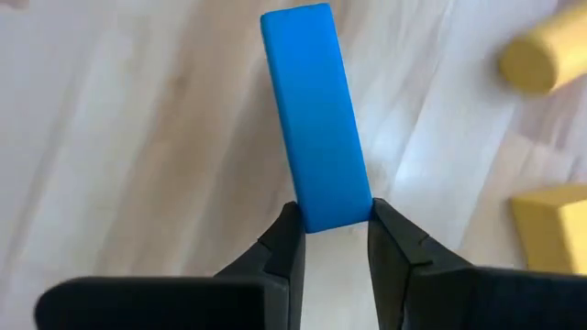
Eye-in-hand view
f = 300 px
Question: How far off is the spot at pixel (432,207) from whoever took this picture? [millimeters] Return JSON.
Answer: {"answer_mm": 151}

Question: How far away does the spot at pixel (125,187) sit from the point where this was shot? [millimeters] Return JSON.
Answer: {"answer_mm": 157}

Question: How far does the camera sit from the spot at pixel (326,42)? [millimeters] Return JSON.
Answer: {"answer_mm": 96}

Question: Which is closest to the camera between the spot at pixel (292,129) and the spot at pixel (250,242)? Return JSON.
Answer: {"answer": "spot at pixel (292,129)"}

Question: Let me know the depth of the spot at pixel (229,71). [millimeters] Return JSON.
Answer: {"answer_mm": 155}

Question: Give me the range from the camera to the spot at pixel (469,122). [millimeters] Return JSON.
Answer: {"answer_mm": 150}

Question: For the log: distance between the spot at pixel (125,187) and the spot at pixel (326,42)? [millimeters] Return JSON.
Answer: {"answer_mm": 129}

